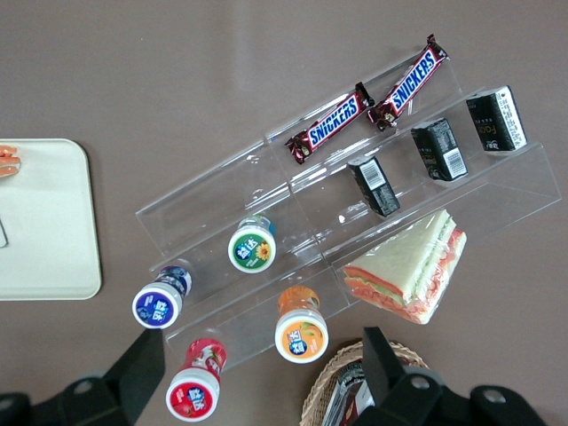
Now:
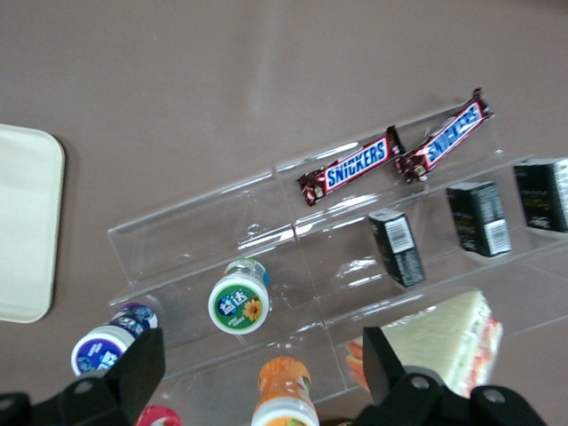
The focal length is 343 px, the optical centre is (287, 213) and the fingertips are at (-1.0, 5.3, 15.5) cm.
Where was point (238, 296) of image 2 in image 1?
[250, 243]
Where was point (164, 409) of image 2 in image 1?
[209, 340]
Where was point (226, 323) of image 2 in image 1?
[245, 265]
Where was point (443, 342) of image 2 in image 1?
[413, 250]
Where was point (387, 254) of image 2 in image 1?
[366, 192]
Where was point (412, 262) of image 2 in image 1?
[386, 195]
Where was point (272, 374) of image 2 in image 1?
[286, 298]
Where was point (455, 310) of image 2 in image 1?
[423, 226]
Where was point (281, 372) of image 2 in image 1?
[294, 296]
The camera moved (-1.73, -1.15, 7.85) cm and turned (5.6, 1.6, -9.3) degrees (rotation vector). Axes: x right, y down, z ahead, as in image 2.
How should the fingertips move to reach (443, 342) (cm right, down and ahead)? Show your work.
Same point in image 1: (413, 250)
Lens distortion: small
Corrected for the turn = (413, 250) rotated by (-5.6, -1.6, 9.3) degrees = (394, 303)
Disparity in x = 394 − 443 = -49 px
Pixels from centre = 394 − 287 = 107 px
Depth = (focal length × move right − pixels from centre × move ahead) / disparity = (343 × (-1.73) − 107 × 7.85) / (-49) = (-593.39 − 839.95) / (-49) = -1433.34 / (-49) = 29.3 cm
Right of the camera ≈ 13.4 cm
Down from the camera ≈ 11.1 cm
Offset = (right, down, depth) − fingertips = (13.4, 11.1, 29.3) − (-1.0, 5.3, 15.5) = (14.4, 5.8, 13.8) cm
Between the fingers? no
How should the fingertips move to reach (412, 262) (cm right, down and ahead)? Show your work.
Same point in image 1: (386, 195)
Lens distortion: small
Corrected for the turn = (386, 195) rotated by (-5.6, -1.6, 9.3) degrees = (375, 244)
Disparity in x = 375 − 412 = -37 px
Pixels from centre = 375 − 287 = 88 px
Depth = (focal length × move right − pixels from centre × move ahead) / disparity = (343 × (-1.73) − 88 × 7.85) / (-37) = (-593.39 − 690.8) / (-37) = -1284.19 / (-37) = 34.7 cm
Right of the camera = (x − centre x) × depth / focal length = (412 − 287) × 34.7 / 343 = 12.6 cm
Down from the camera = (y − centre y) × depth / focal length = (262 − 213) × 34.7 / 343 = 5.0 cm
Offset = (right, down, depth) − fingertips = (12.6, 5.0, 34.7) − (-1.0, 5.3, 15.5) = (13.6, -0.3, 19.2) cm
Between the fingers? no
